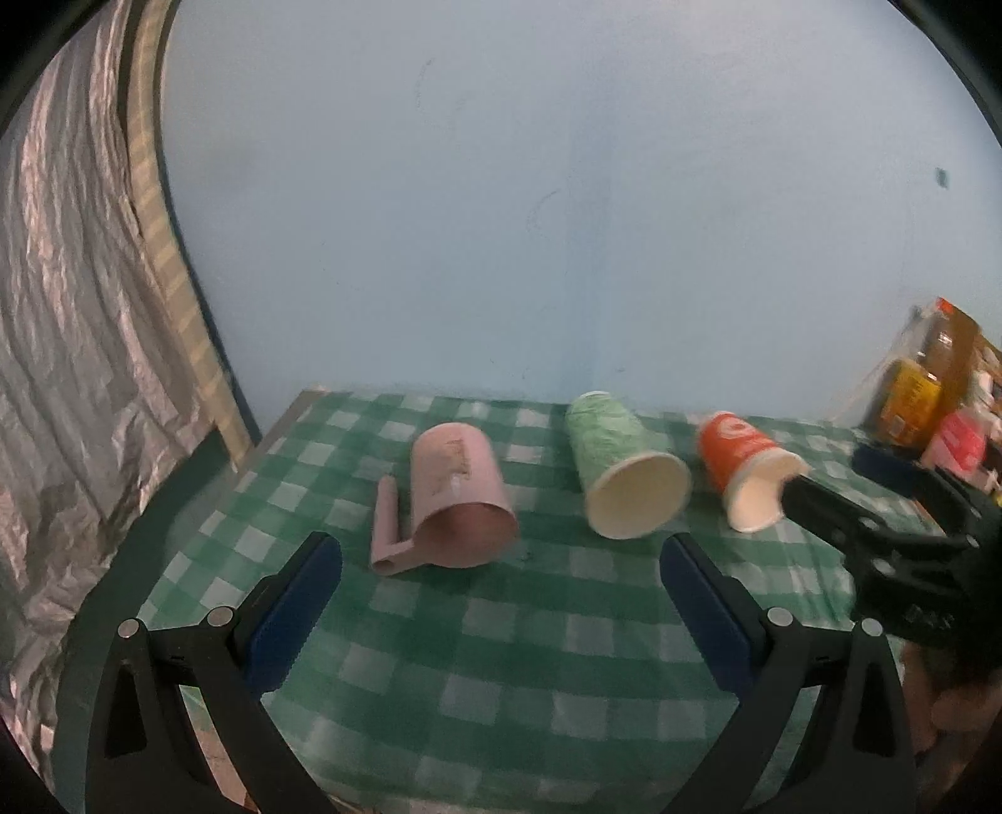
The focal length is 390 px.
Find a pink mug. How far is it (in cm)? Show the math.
Pixel: (464, 521)
Endpoints: (432, 427), (446, 566)
Size in the image = √((446 − 432)² + (566 − 427)²) = 140 px
Actual size ≈ 10.8 cm
Depth = focal length × actual size / size in the image = 390 × 10.8 / 140 = 30.1 cm
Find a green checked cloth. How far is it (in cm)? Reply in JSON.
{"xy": [540, 679], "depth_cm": 20.3}
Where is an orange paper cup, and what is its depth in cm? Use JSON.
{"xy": [749, 468], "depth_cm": 26.8}
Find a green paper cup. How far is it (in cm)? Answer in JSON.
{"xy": [634, 487], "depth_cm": 30.9}
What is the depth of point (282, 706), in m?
0.166
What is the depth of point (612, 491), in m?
0.311
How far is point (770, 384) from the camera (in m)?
0.419
